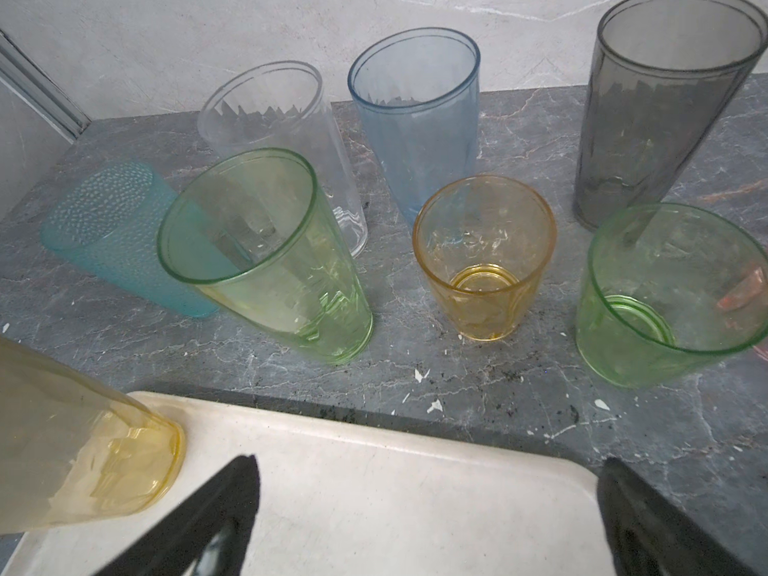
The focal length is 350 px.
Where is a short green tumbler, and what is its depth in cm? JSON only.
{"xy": [248, 234], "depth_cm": 21.2}
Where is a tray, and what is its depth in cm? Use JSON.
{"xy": [382, 504], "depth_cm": 21.8}
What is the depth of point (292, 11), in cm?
40.5
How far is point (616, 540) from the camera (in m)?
0.079
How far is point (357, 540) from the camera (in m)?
0.210
